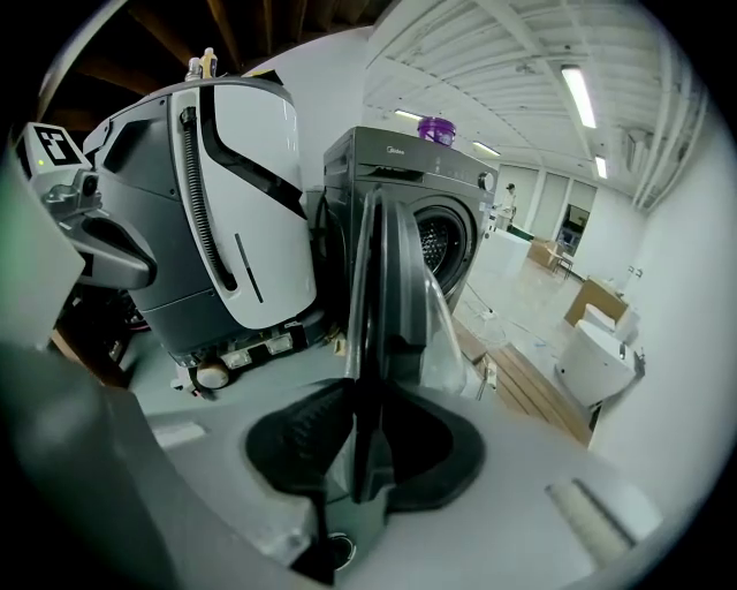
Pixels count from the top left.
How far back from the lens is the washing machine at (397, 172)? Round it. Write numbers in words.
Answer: thirty-nine centimetres
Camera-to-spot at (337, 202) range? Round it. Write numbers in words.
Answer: fifty-three centimetres
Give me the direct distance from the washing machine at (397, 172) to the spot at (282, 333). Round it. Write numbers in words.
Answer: seventy-one centimetres
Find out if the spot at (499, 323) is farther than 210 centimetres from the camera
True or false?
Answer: false
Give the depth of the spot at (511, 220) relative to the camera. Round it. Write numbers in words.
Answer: three hundred eighty-eight centimetres
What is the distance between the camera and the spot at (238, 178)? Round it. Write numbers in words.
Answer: thirty-three centimetres
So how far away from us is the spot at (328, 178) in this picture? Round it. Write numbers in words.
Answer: sixty-one centimetres
